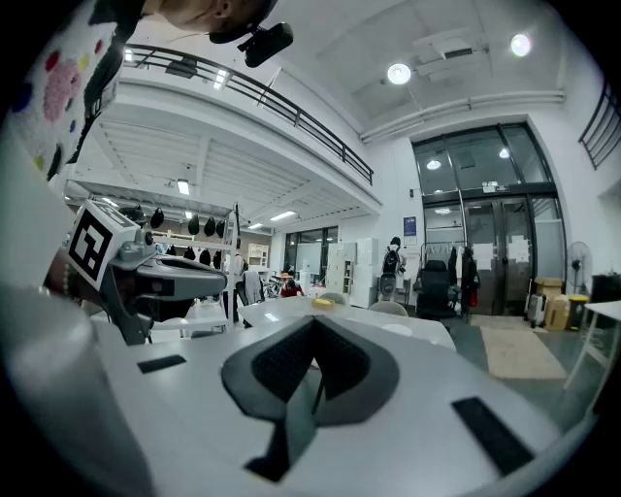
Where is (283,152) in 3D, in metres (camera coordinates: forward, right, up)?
(1.641, -0.385, 1.155)

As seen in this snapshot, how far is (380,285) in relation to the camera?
2.55m

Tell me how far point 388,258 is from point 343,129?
10.829 feet

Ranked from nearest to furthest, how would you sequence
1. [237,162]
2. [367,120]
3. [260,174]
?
[237,162] → [260,174] → [367,120]

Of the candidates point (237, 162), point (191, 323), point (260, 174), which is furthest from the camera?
point (260, 174)

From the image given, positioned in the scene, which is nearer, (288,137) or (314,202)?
(288,137)

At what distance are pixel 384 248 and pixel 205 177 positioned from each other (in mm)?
4281

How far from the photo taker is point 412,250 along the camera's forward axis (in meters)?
2.85

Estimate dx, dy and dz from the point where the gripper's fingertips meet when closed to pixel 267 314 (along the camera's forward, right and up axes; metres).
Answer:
(0.694, -0.274, -0.366)

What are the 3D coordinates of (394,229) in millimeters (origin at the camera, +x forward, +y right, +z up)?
(3220, 1901, 362)

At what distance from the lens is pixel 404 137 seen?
3.09 metres

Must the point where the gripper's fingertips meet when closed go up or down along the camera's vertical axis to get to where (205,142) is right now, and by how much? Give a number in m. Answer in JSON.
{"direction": "up", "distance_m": 1.308}

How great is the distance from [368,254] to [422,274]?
138.7cm

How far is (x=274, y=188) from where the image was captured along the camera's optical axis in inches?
120.14

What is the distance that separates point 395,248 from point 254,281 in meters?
2.51

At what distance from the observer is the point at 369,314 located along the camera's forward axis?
2.856ft

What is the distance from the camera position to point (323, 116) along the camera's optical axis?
103.51 inches

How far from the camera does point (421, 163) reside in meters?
2.99

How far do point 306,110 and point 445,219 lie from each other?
371.8 centimetres

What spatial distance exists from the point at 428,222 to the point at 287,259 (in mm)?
4734

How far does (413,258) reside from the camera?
2817mm

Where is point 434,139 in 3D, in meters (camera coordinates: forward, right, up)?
(2.707, 3.178, 2.804)

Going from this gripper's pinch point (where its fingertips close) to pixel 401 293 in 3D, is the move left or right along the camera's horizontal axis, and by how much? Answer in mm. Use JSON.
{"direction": "right", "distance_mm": 1830}

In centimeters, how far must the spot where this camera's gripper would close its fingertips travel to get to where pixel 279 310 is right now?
90.9

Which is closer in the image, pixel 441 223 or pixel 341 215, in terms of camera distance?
pixel 441 223

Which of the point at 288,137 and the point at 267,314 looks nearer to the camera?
the point at 267,314

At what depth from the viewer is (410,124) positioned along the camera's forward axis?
2655 mm
